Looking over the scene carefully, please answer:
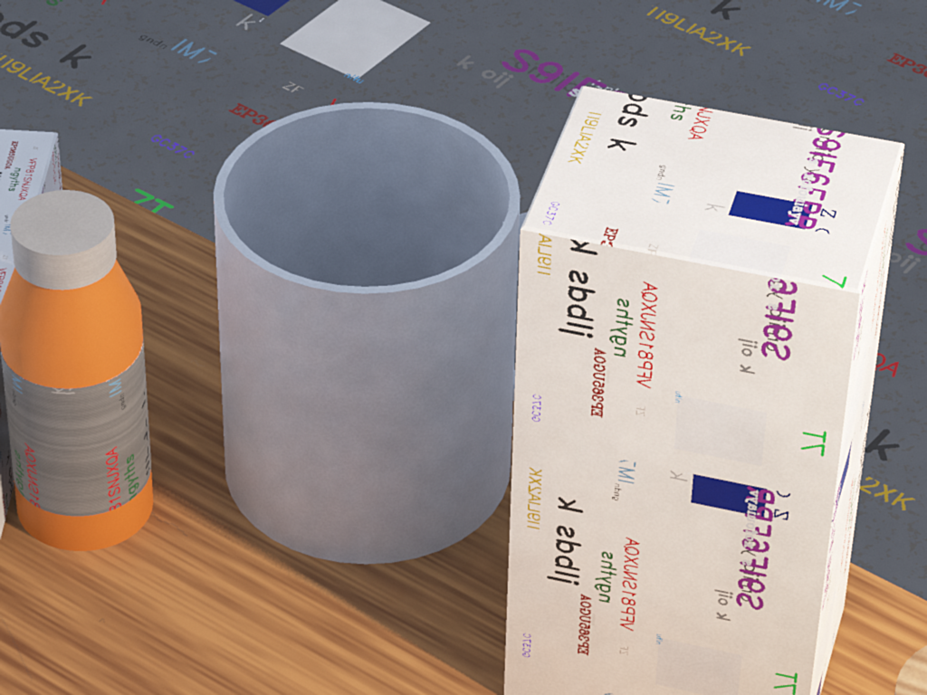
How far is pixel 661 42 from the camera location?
236.3 centimetres

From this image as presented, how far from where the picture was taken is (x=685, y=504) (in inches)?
35.67

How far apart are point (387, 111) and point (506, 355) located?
8.3 cm

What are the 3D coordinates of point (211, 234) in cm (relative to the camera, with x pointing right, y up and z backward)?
(-16.7, 7.4, -219.2)

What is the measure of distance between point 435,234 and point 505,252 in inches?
2.81

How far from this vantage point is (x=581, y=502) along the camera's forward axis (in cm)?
91.7

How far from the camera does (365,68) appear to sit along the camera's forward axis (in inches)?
91.88

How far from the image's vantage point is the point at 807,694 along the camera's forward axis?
94.1 cm

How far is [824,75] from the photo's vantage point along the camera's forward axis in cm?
233.6

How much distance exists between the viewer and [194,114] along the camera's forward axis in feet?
7.514

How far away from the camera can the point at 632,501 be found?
91.1 centimetres

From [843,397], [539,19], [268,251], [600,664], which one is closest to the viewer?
[843,397]

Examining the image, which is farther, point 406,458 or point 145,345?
point 145,345

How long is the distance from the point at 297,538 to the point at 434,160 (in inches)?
4.86

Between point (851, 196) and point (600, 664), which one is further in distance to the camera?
point (600, 664)

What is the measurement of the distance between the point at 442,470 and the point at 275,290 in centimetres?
8.4

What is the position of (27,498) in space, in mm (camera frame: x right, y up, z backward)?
(-133, -46, -1014)
